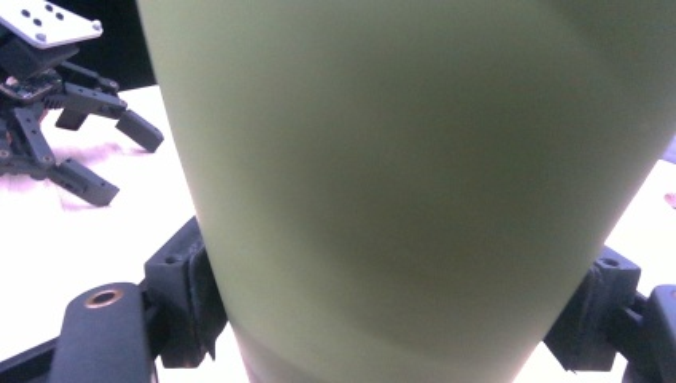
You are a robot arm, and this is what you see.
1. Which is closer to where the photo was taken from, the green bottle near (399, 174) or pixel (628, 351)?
The green bottle near (399, 174)
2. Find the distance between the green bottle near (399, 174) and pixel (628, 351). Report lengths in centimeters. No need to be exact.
6cm
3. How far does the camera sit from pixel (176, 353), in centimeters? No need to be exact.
7cm
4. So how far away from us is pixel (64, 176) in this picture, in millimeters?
241mm
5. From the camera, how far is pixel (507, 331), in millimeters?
57mm
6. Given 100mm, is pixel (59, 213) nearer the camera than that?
No
